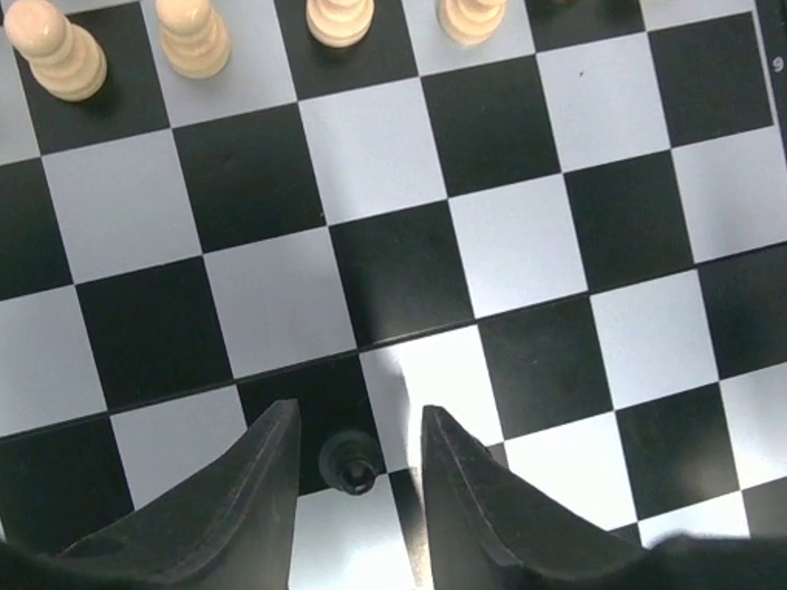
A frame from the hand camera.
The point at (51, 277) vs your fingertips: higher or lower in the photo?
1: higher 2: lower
1
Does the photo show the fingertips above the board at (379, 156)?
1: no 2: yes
1
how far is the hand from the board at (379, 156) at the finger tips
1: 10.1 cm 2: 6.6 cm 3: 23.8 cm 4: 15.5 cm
2
